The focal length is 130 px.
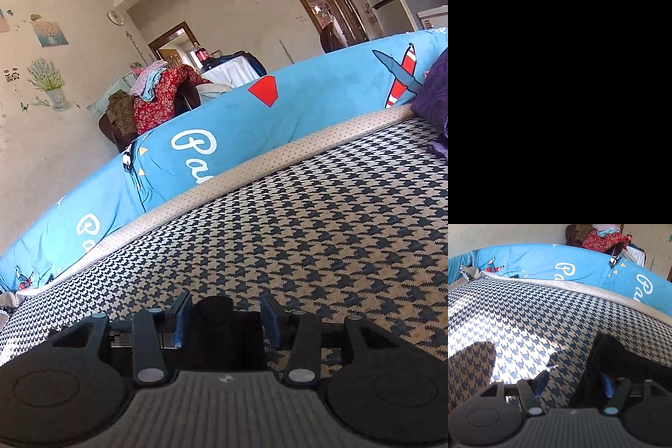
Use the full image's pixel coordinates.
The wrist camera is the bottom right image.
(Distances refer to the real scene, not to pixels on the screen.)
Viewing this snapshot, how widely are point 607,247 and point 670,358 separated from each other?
45.06 inches

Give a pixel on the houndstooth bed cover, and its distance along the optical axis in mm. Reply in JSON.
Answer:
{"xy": [529, 320], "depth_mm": 316}

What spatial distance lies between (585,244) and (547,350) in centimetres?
136.1

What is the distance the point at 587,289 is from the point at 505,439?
0.482 metres

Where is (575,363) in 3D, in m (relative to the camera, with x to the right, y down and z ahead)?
(0.030, 0.051, 0.237)

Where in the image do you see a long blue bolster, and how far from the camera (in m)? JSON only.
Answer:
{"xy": [539, 263], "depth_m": 0.471}

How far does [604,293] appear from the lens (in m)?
0.435

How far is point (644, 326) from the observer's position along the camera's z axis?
347 mm

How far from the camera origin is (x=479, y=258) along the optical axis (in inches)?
20.63

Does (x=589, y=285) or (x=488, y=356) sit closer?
(x=488, y=356)

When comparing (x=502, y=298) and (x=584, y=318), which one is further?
(x=502, y=298)

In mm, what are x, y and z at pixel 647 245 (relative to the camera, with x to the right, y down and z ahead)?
(2404, -2722, 2378)

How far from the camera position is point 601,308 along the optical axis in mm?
388

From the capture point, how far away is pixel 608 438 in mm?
38

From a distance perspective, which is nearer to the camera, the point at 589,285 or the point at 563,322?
the point at 563,322

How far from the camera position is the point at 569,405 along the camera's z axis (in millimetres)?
164

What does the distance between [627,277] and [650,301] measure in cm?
13.7

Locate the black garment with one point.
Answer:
(635, 370)

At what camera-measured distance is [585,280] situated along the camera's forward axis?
457 millimetres

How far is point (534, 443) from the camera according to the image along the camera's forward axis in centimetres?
3.7
